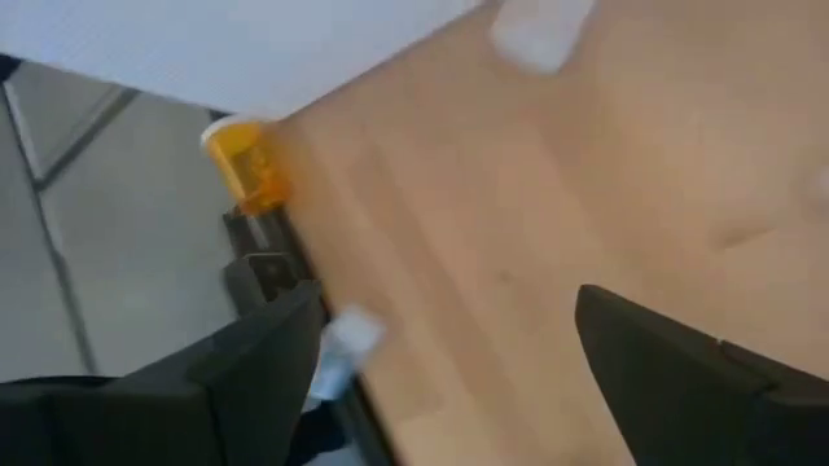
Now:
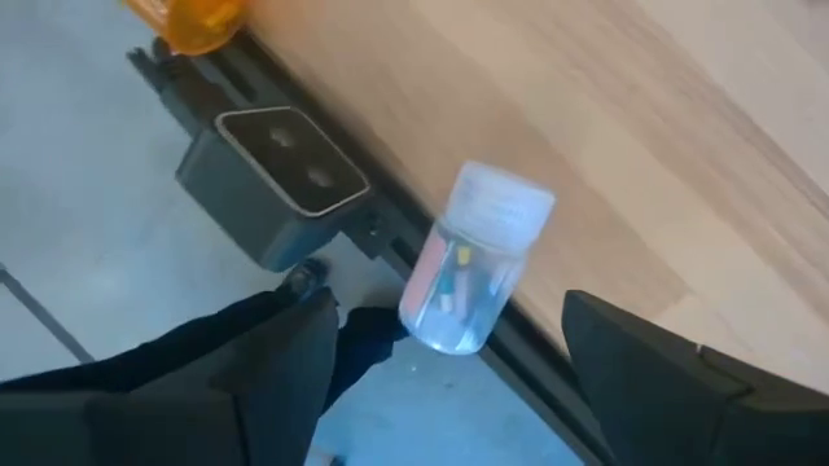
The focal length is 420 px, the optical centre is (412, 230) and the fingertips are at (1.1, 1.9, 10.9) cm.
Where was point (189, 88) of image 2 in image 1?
[241, 234]
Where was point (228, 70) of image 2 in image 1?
[264, 225]
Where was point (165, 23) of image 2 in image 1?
[242, 201]
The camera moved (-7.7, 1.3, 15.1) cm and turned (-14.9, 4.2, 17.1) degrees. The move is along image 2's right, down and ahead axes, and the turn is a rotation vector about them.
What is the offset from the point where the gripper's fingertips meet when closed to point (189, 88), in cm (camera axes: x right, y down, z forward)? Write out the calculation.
In image 1: (241, 234)
Lens distortion: small
With the camera's turn undone = (241, 234) rotated by (14.9, -4.2, -17.1) degrees = (194, 181)
Shift in y = 181 − 88 = 93 px
Pixels from centre = 181 − 230 = -49 px
Depth = (focal length × move down − pixels from centre × move ahead) ÷ shift = (420 × 1.3 − (-49) × 15.1) ÷ 93 = (546 − (-739.9)) ÷ 93 = 1285.9 ÷ 93 = 13.8 cm
Right of the camera = (x − centre x) × depth ÷ focal length = (189 − 412) × 13.8 ÷ 420 = -7.3 cm
Down from the camera = (y − centre y) × depth ÷ focal length = (88 − 230) × 13.8 ÷ 420 = -4.7 cm
Offset = (right, down, depth) − fingertips = (-7.3, -4.7, 13.8) − (1.1, 1.9, 10.9) = (-8.4, -6.6, 2.9) cm
If I closed now, would that point be between the fingertips? no
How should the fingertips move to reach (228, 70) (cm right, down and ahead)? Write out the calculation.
In image 1: (264, 225)
Lens distortion: small
With the camera's turn undone = (264, 225) rotated by (14.9, -4.2, -17.1) degrees = (213, 165)
Shift in y = 165 − 70 = 95 px
Pixels from centre = 165 − 230 = -65 px
Depth = (focal length × move down − pixels from centre × move ahead) ÷ shift = (420 × 1.3 − (-65) × 15.1) ÷ 95 = (546 − (-981.5)) ÷ 95 = 1527.5 ÷ 95 = 16.1 cm
Right of the camera = (x − centre x) × depth ÷ focal length = (228 − 412) × 16.1 ÷ 420 = -7.1 cm
Down from the camera = (y − centre y) × depth ÷ focal length = (70 − 230) × 16.1 ÷ 420 = -6.1 cm
Offset = (right, down, depth) − fingertips = (-7.1, -6.1, 16.1) − (1.1, 1.9, 10.9) = (-8.2, -8.0, 5.2) cm
If I closed now, would that point be between the fingertips? no
